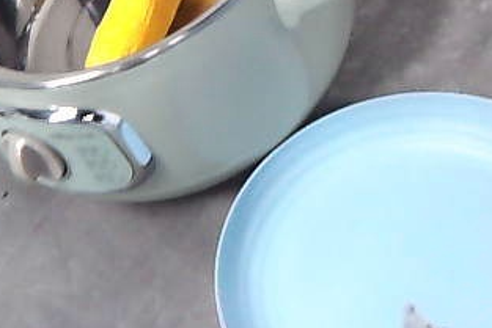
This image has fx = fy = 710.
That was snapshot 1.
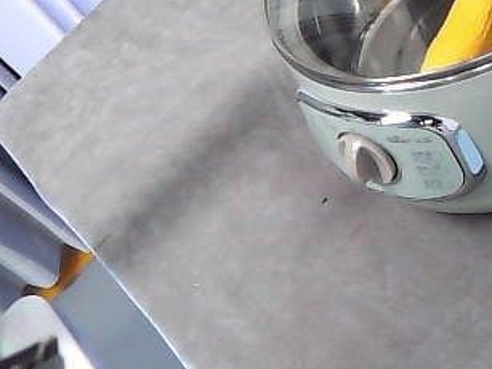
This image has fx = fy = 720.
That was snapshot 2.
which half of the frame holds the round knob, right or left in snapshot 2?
right
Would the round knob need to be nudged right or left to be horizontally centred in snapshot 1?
right
